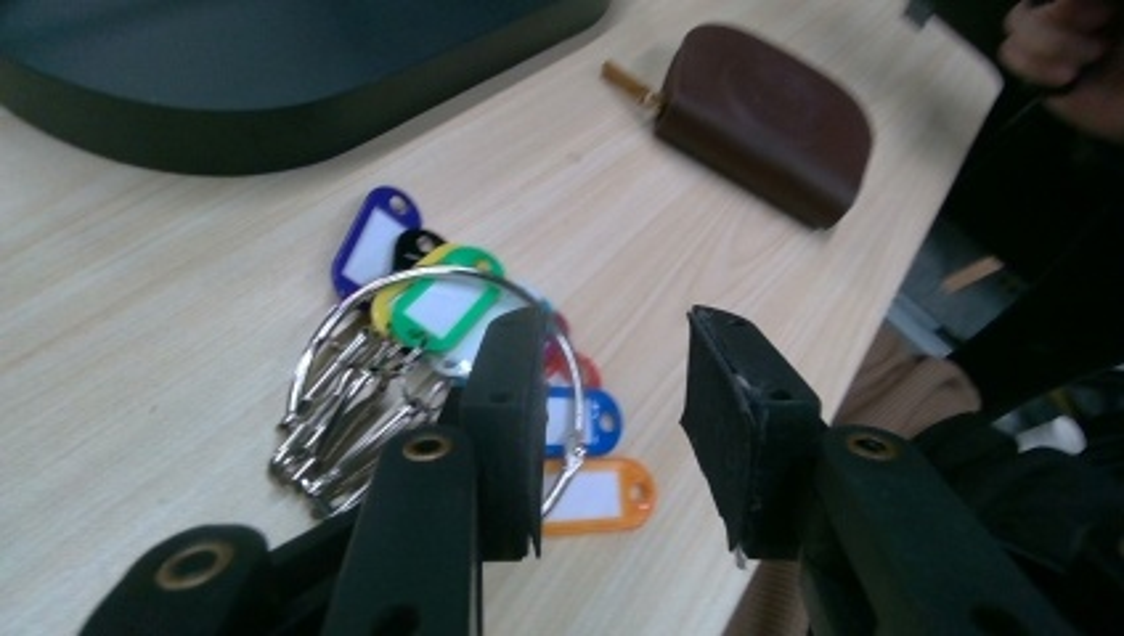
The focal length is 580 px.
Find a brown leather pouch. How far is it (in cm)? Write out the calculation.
Position in the image: (754, 115)
Edges: (672, 65), (861, 177)
Size in pixels = √((861 − 672)² + (177 − 65)²) = 220 px
Actual size ≈ 10.2 cm
Depth = focal length × actual size ÷ size in pixels = 580 × 10.2 ÷ 220 = 26.9 cm
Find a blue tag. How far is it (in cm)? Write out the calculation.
Position in the image: (388, 215)
Edges: (351, 231), (393, 258)
Size in pixels = √((393 − 351)² + (258 − 231)²) = 50 px
Actual size ≈ 1.6 cm
Depth = focal length × actual size ÷ size in pixels = 580 × 1.6 ÷ 50 = 18.6 cm
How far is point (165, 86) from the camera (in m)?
0.19
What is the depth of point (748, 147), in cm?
25.7
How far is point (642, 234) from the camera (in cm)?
24.0
